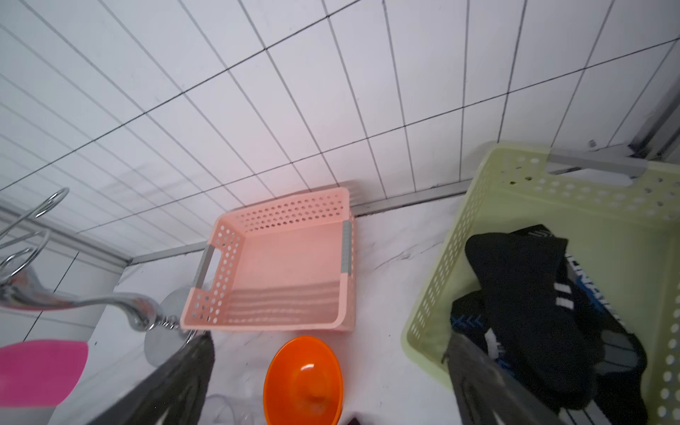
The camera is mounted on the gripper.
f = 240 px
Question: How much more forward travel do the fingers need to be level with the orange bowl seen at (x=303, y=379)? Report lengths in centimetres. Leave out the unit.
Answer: 14.0

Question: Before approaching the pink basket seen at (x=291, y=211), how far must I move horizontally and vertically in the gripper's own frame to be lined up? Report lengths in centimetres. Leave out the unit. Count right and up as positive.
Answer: -8.1, -12.1

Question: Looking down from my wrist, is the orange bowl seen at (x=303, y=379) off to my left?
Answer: yes

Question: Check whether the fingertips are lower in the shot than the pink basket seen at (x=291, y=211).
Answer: yes

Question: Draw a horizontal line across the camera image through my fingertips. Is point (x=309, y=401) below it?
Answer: yes

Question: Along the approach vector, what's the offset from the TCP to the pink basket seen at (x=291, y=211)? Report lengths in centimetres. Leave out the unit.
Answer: 35.9

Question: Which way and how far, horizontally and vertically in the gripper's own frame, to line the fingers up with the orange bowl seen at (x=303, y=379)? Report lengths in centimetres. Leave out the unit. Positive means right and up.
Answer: -4.0, -26.2

